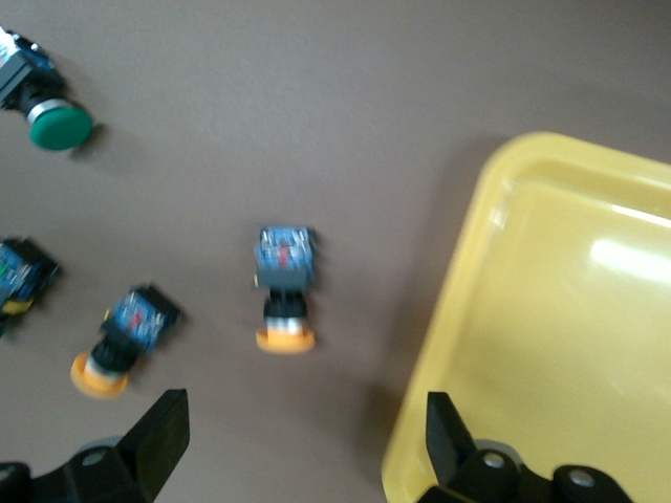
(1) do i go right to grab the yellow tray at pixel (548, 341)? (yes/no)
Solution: Yes.
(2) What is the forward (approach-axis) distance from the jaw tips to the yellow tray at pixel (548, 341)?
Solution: Around 10.5 cm.
